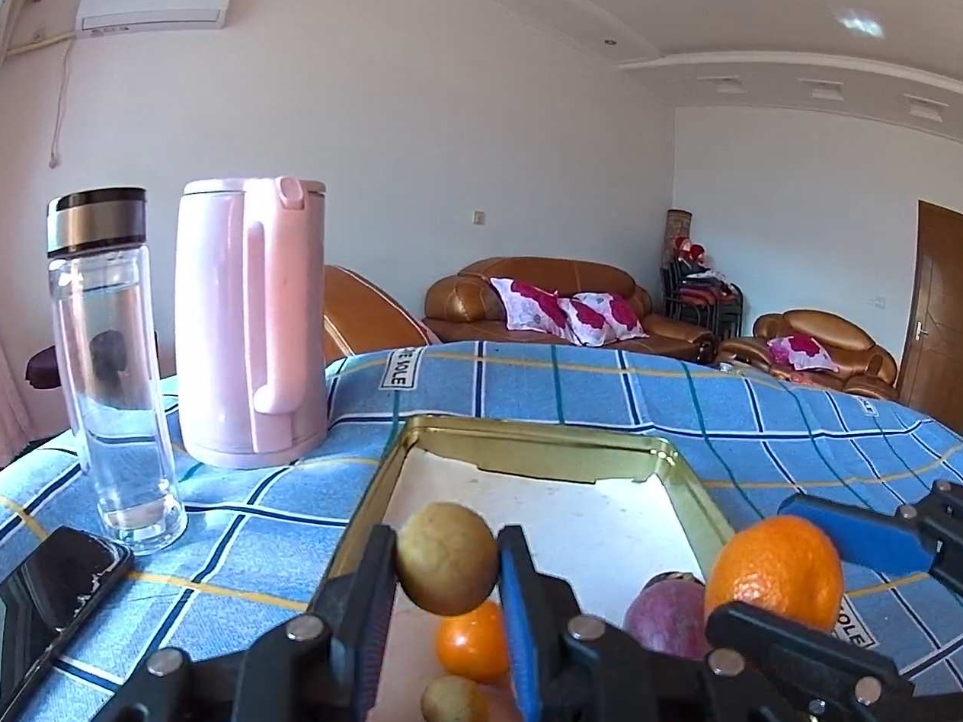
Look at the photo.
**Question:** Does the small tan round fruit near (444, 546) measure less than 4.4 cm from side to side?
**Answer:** yes

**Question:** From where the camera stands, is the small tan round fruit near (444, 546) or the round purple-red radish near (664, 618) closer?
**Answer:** The small tan round fruit.

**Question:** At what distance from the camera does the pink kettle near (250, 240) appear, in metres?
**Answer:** That's 0.274 m.

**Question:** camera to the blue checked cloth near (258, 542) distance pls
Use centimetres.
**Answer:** The camera is 25.9 cm from the blue checked cloth near (258, 542).

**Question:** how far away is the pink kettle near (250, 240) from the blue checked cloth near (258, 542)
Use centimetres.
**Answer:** They're about 19.5 cm apart.

